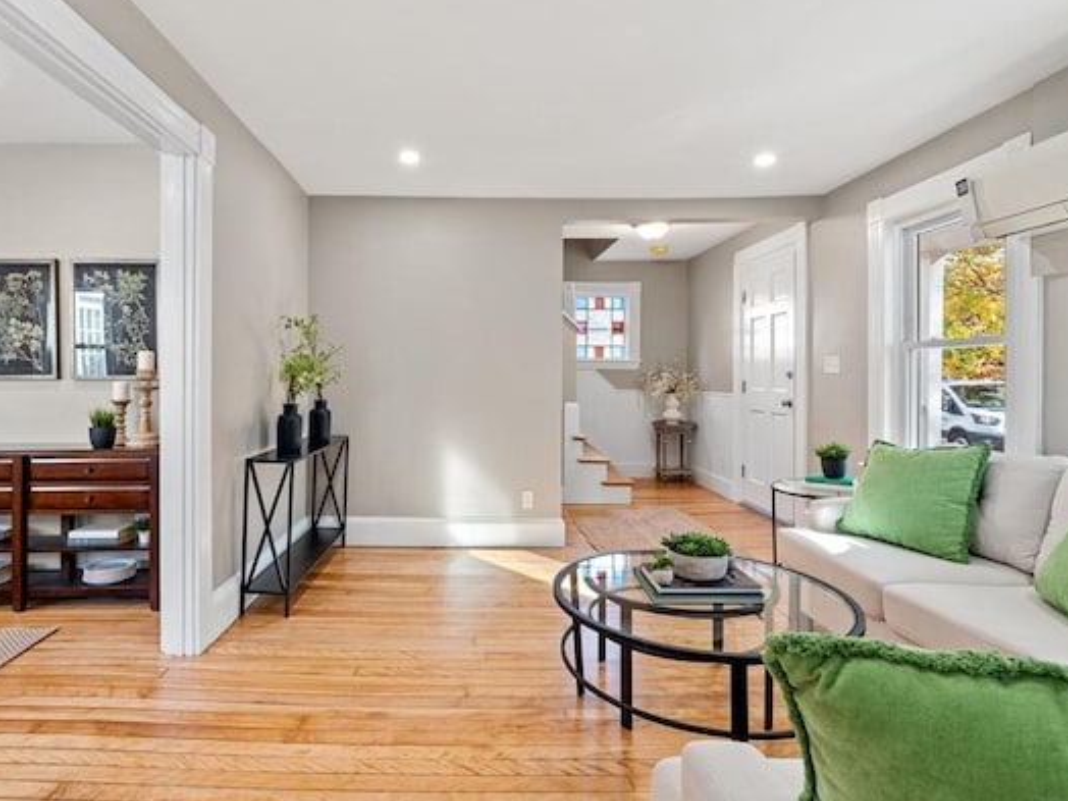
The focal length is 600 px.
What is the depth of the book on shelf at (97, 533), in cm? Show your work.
Edge pixels: (67, 536), (135, 534)
Physical span ≈ 33.8 cm
Apparent span = √((135 − 67)² + (536 − 534)²) = 68 px
Distance from the camera = focal length × physical span ÷ apparent span = 600 × 33.8 ÷ 68 = 298.2 cm
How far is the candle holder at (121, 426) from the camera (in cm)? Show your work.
Edge pixels: (121, 399), (122, 447)
Physical span ≈ 24.6 cm
Apparent span = √((122 − 121)² + (447 − 399)²) = 48 px
Distance from the camera = focal length × physical span ÷ apparent span = 600 × 24.6 ÷ 48 = 307.5 cm
